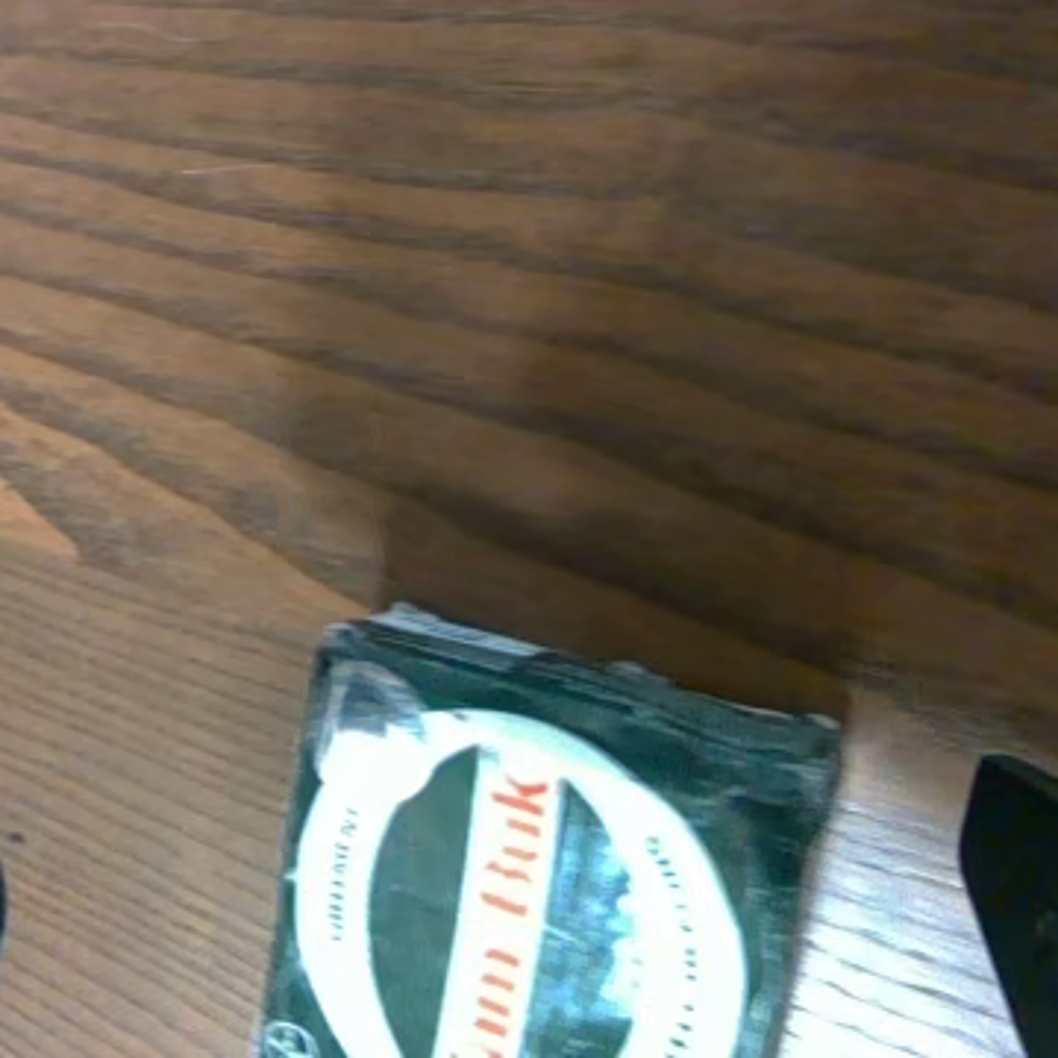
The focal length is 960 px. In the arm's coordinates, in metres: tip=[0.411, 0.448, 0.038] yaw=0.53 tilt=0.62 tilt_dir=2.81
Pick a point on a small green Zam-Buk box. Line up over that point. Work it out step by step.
Small green Zam-Buk box: pixel (559, 812)
Spot straight below the gripper: (510, 834)
Error right in the picture ≈ 0.006 m
Error up in the picture ≈ 0.002 m
Picture right, in the arm's axes = (cos(yaw), sin(yaw)) = (cos(0.53), sin(0.53)) = (0.863, 0.506)
Picture up, in the arm's axes = (-sin(yaw), cos(yaw)) = (-0.506, 0.863)
Move = error right · picture right + error up · picture up = 0.006 · (0.863, 0.506) + 0.002 · (-0.506, 0.863) = (0.004, 0.005) m
Goal = tip + move = (0.411, 0.448) + (0.004, 0.005) = (0.415, 0.453) m
Distance to move = √(0.004² + 0.005²) = 0.006 m
Lined up to begin with (within 0.02 m)? 0.006 < 0.02, so yes
